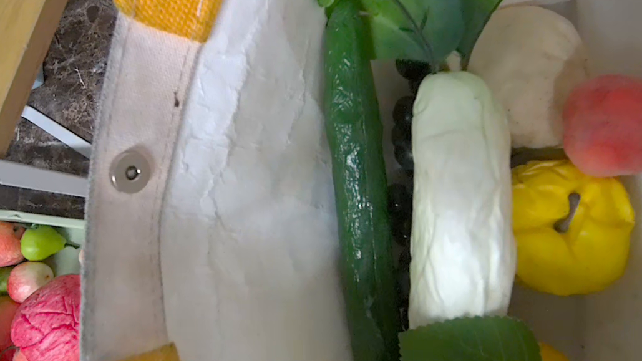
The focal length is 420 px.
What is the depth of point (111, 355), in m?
0.138
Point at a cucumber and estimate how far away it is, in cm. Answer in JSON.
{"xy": [350, 95], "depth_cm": 19.9}
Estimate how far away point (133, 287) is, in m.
0.150
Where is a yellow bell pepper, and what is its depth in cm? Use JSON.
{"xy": [574, 215], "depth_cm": 19.3}
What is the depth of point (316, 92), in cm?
21.1
